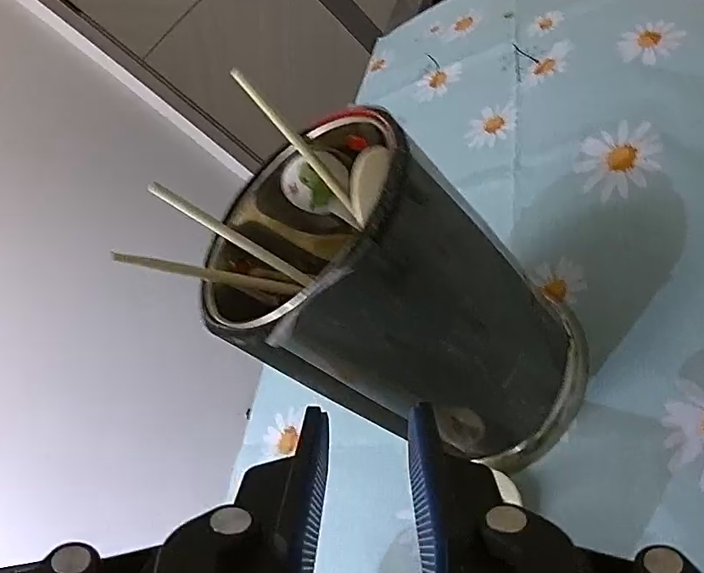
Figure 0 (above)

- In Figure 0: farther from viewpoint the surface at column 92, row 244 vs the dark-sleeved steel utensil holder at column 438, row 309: the surface at column 92, row 244
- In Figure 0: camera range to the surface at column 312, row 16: 48.3 in
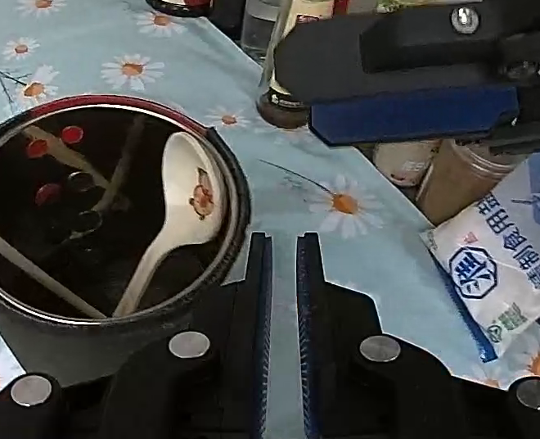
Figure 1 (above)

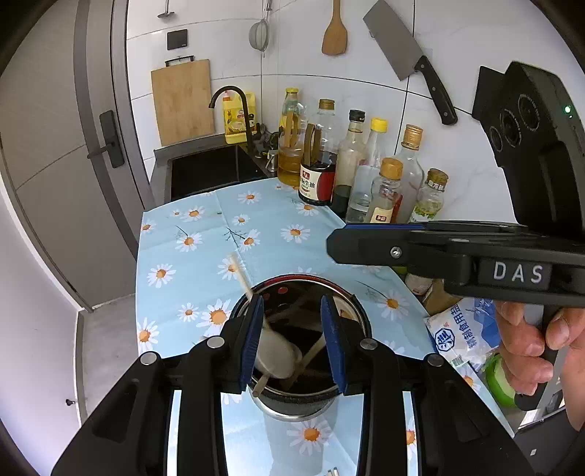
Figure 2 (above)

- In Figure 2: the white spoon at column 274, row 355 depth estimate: 5.5 in
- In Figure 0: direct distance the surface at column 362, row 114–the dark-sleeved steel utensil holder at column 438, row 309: 3.3 in
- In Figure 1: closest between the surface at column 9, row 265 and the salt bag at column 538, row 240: the surface at column 9, row 265
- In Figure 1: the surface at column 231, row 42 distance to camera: 20.4 in
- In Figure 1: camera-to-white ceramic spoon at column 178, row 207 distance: 8.2 in
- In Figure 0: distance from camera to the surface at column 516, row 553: 2.8 in
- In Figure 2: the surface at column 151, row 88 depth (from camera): 25.1 in
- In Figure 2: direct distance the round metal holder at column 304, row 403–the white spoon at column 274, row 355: 1.5 in
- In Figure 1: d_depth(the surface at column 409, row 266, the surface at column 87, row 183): 5.8 in
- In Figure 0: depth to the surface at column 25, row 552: 41.5 in
